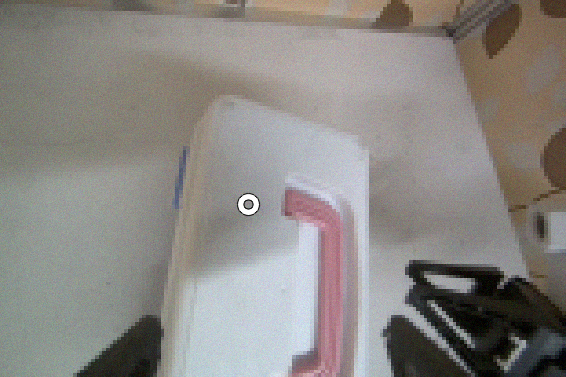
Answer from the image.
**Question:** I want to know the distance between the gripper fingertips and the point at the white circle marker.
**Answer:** Around 7.7 centimeters, I'd say.

